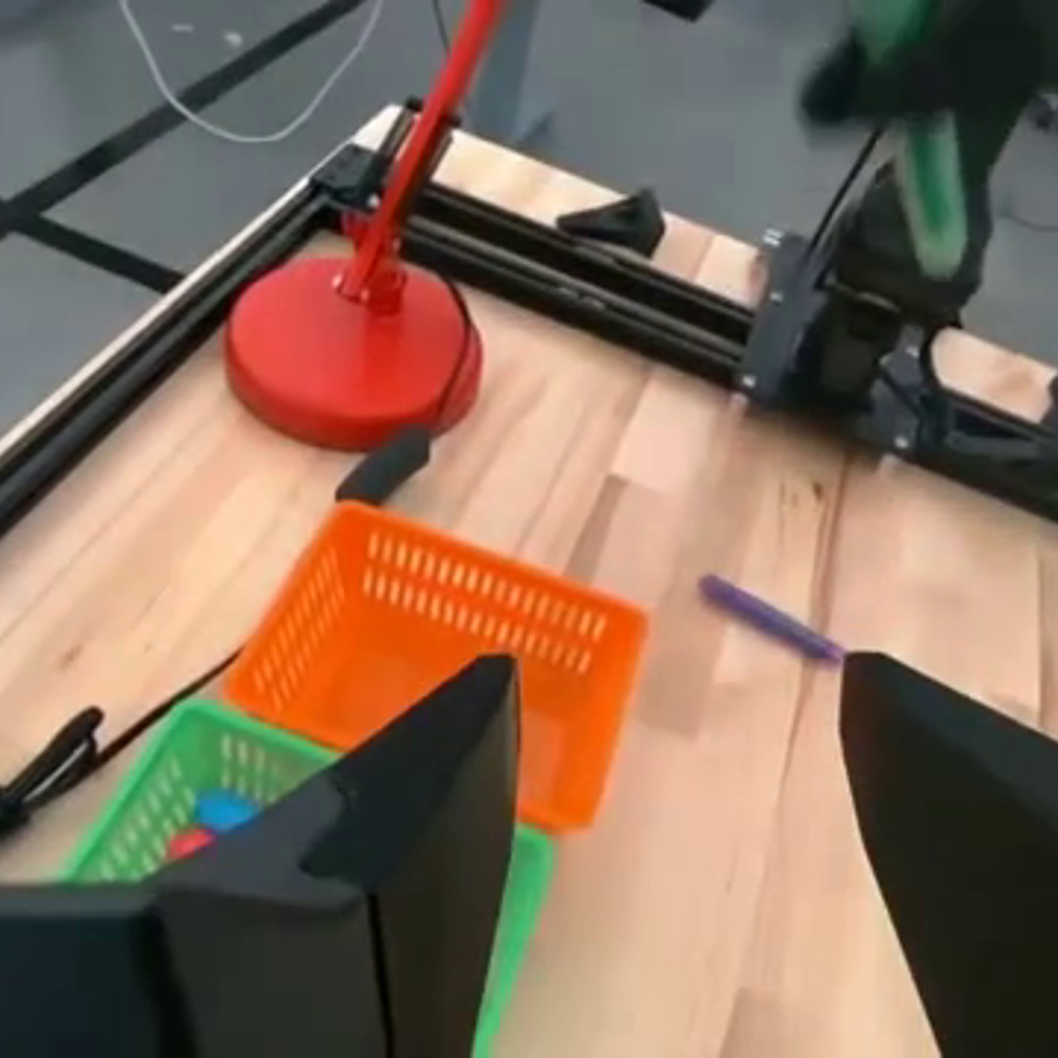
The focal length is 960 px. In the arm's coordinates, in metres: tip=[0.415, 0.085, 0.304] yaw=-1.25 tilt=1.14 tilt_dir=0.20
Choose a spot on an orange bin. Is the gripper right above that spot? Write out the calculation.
Orange bin: pixel (401, 601)
Spot straight below the gripper: below the image
Gap right in the image ≈ -0.042 m
Gap up in the image ≈ 0.241 m
Image right, in the arm's axes = (cos(yaw), sin(yaw)) = (cos(-1.25), sin(-1.25)) = (0.315, -0.949)
Image up, in the arm's axes = (-sin(yaw), cos(yaw)) = (0.949, 0.315)
Move = gap right × image right + gap up × image up = -0.042 × (0.315, -0.949) + 0.241 × (0.949, 0.315) = (0.215, 0.116) m
New position = tip + move = (0.415, 0.085) + (0.215, 0.116) = (0.630, 0.201) m
Length of the move = √(0.215² + 0.116²) = 0.244 m
Lined up (within 0.02 m)? 0.244 ≥ 0.02, so no
